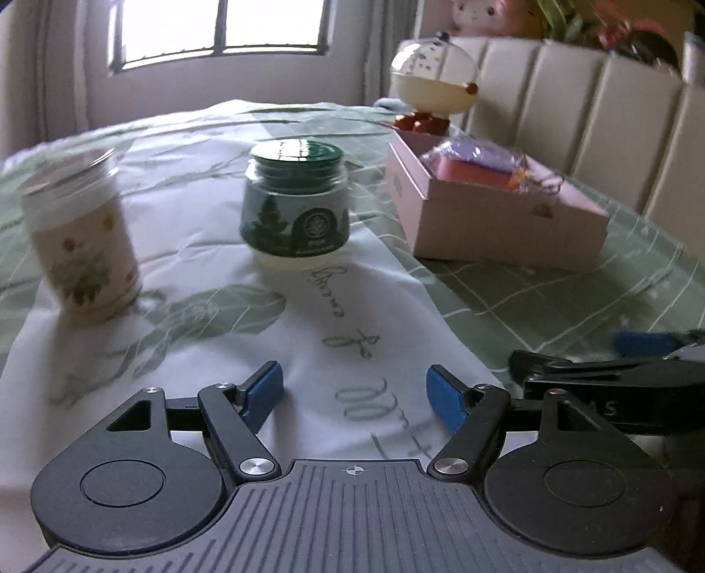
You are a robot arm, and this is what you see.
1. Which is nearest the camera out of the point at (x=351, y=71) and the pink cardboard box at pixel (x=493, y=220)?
pink cardboard box at pixel (x=493, y=220)
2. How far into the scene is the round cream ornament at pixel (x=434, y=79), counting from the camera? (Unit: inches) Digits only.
23.4
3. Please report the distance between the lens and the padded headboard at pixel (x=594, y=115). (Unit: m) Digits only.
0.443
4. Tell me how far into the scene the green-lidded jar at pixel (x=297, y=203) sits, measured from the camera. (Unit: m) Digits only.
0.192
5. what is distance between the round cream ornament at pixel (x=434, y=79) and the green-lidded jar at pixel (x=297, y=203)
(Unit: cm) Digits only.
61.1
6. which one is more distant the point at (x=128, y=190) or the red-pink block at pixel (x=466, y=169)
point at (x=128, y=190)
